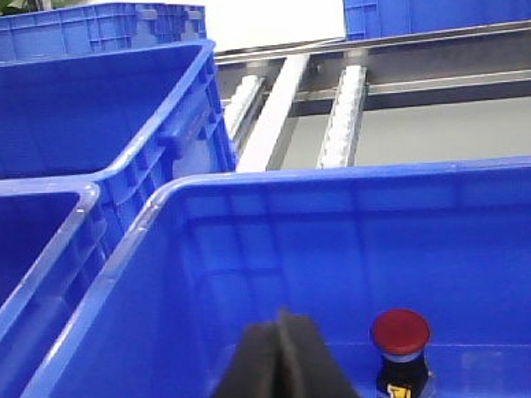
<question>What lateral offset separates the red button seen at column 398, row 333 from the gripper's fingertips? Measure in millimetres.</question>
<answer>About 85 millimetres to the right.</answer>
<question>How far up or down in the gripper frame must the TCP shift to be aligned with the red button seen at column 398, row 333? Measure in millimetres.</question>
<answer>Move 172 millimetres down.</answer>
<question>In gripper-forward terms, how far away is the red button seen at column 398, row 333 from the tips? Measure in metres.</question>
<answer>I'd say 0.278 metres.</answer>
